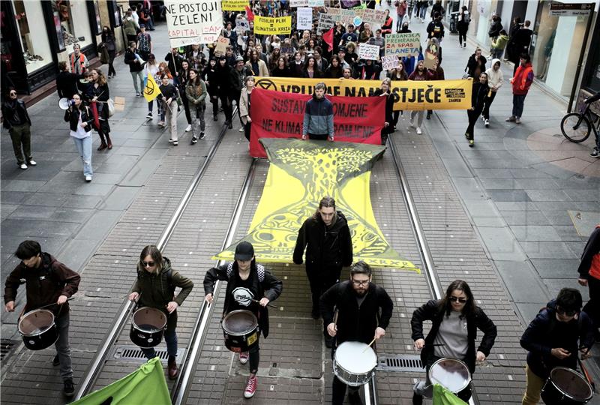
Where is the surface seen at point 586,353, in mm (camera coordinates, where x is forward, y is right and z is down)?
(5027, 2720, 1437)

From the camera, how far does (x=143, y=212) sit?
31.6ft

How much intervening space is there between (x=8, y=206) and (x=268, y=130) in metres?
5.32

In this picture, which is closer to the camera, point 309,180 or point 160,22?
point 309,180

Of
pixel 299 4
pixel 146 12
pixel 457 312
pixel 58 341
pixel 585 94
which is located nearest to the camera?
pixel 457 312

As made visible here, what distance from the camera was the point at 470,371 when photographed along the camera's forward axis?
489cm

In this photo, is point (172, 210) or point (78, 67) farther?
point (78, 67)

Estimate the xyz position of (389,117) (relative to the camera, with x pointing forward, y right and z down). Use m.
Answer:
(11.62, 1.97, -1.87)

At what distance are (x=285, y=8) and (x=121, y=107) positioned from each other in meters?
19.8

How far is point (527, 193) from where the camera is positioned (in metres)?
10.4

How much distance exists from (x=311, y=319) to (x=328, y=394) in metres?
1.29

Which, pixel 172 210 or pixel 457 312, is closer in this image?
pixel 457 312

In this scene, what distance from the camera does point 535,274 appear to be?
7973 mm

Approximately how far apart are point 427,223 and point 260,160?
4177 mm

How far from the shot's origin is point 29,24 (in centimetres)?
1666

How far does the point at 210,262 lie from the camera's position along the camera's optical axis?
26.9 ft

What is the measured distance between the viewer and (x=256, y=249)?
6.97 meters

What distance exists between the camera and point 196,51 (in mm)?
15914

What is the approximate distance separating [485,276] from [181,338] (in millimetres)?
4500

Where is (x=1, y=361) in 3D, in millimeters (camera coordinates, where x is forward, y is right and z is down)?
(6246, -3522, 1874)

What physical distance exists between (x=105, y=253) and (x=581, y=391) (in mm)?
6806

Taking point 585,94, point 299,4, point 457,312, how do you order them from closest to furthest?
point 457,312
point 585,94
point 299,4

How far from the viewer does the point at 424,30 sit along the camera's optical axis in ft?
99.0
